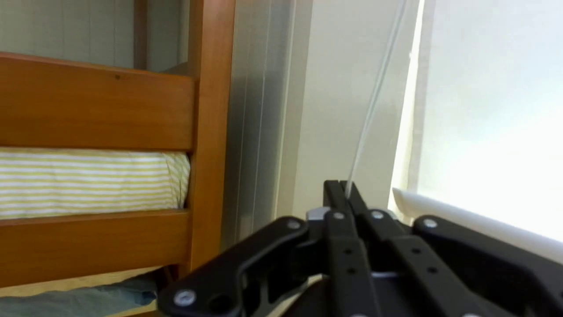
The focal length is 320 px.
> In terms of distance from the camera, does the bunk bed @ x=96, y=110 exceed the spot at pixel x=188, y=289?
yes
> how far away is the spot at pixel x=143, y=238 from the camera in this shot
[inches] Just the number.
16.4
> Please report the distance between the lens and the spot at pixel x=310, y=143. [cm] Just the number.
36.4
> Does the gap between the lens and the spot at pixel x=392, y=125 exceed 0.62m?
no
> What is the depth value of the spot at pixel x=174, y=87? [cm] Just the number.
40.3
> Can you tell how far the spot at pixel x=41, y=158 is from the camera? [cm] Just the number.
36.4
